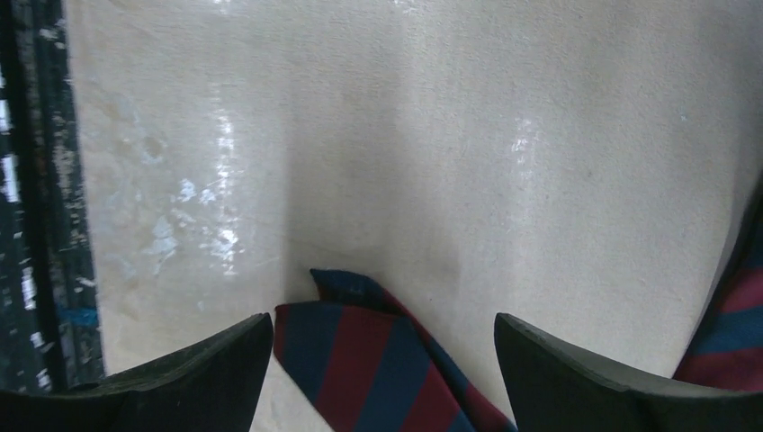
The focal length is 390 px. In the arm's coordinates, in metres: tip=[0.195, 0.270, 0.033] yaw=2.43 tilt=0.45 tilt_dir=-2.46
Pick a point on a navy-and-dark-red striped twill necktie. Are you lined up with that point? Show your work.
Navy-and-dark-red striped twill necktie: pixel (377, 377)
Spot straight below the gripper: (378, 293)
Offset right in the image ≈ -0.001 m
Offset up in the image ≈ -0.036 m
Image right, in the arm's axes = (cos(yaw), sin(yaw)) = (cos(2.43), sin(2.43)) = (-0.757, 0.653)
Image up, in the arm's axes = (-sin(yaw), cos(yaw)) = (-0.653, -0.757)
Move = offset right × image right + offset up × image up = -0.001 × (-0.757, 0.653) + (-0.036) × (-0.653, -0.757) = (0.024, 0.027) m
Target = tip + move = (0.195, 0.270) + (0.024, 0.027) = (0.219, 0.297) m
Distance to move = √(0.024² + 0.027²) = 0.036 m
Lined up (within 0.02 m)? 0.036 ≥ 0.02, so no
